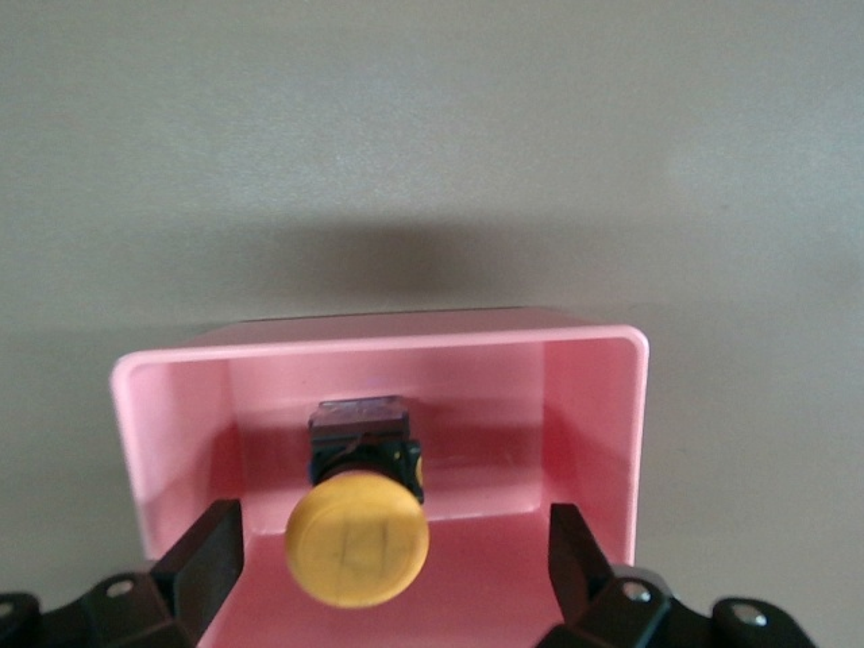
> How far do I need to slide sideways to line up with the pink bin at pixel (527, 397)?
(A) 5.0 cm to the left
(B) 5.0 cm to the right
(B) 5.0 cm to the right
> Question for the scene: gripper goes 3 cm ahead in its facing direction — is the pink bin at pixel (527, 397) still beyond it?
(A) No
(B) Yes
(B) Yes
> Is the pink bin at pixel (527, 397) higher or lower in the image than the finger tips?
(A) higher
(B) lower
(A) higher
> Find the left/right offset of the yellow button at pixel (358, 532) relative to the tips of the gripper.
0.9 cm to the left
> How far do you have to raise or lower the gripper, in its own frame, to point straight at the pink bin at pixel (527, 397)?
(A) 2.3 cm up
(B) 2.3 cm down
(A) 2.3 cm up
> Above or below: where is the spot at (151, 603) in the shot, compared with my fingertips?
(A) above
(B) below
(B) below
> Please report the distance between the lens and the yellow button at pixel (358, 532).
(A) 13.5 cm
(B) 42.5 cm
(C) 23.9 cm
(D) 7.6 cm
(A) 13.5 cm
